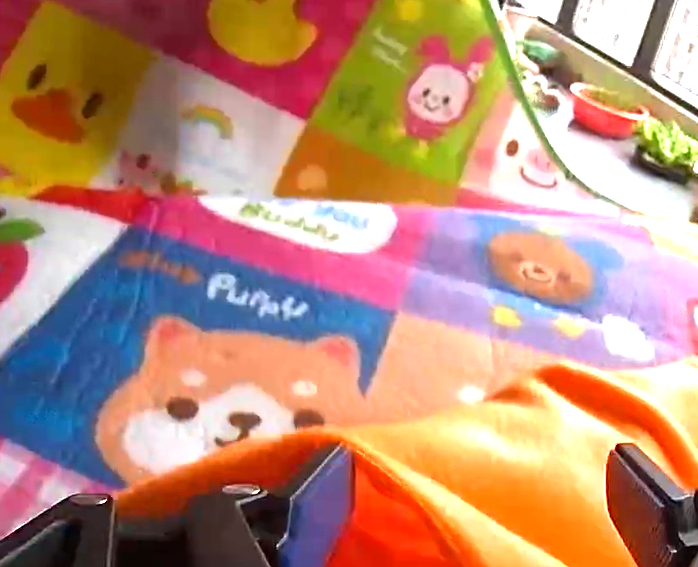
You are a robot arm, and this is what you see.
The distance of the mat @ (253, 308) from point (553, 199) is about 480 millimetres.
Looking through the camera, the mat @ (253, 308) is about 412 millimetres away.
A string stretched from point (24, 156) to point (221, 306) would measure 426 millimetres.
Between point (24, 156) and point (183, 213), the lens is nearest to point (183, 213).
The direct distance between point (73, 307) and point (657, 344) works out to 378 millimetres.
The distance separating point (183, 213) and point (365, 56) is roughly 314 millimetres.
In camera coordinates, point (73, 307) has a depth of 382 millimetres.
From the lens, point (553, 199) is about 778 millimetres away.
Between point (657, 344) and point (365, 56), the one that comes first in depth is point (657, 344).
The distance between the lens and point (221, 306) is 409 millimetres.
